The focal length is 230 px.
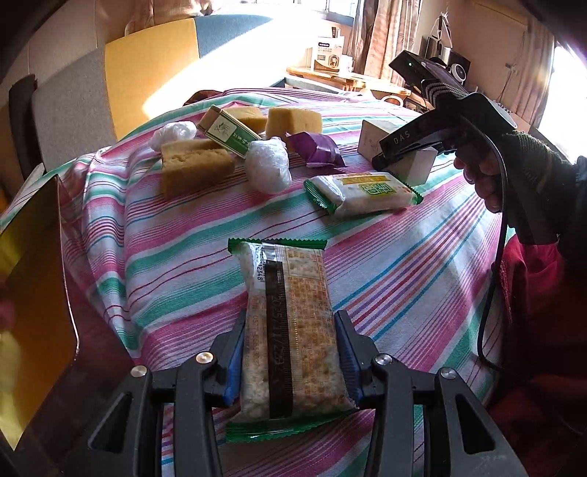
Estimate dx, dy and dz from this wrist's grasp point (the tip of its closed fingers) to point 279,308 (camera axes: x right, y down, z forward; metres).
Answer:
(-0.006, -0.011, -0.027)

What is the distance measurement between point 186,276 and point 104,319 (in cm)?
7.2

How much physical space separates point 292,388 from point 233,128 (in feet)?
0.721

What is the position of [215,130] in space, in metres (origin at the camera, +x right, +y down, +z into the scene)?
(-0.073, -0.120, 0.182)

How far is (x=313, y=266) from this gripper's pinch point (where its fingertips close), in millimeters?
34

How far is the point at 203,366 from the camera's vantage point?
0.071 m

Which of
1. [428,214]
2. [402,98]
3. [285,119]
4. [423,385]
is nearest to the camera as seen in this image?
[423,385]

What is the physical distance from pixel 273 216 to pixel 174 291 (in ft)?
0.315

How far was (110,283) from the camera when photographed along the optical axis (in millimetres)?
129

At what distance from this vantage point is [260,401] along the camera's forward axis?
0.258 ft

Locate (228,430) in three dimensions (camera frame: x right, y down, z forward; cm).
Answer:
(-2.9, 8.0, 7.8)

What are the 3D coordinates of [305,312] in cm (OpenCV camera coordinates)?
(0.6, 2.6, 10.4)

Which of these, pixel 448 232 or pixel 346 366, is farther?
pixel 448 232

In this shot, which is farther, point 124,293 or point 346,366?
point 124,293

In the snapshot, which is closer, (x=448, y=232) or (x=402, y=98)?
(x=448, y=232)

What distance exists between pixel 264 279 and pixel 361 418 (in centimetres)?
8.9

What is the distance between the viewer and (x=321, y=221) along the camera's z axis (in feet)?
0.595

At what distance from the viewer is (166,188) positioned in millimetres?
172

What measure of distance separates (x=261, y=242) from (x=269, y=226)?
0.053 meters

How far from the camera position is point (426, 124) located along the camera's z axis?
0.456ft

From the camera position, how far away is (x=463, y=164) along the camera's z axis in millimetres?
155

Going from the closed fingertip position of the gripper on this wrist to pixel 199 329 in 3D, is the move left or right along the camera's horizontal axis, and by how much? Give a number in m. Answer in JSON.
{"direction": "left", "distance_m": 0.052}

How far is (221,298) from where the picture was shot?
0.130m

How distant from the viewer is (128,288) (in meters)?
0.127

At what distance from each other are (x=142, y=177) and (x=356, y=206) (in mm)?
226

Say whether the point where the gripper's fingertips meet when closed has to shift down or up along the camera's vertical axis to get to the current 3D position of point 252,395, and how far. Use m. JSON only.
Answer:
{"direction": "down", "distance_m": 0.022}

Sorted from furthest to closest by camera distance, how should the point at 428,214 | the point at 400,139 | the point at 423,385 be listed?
the point at 428,214
the point at 400,139
the point at 423,385
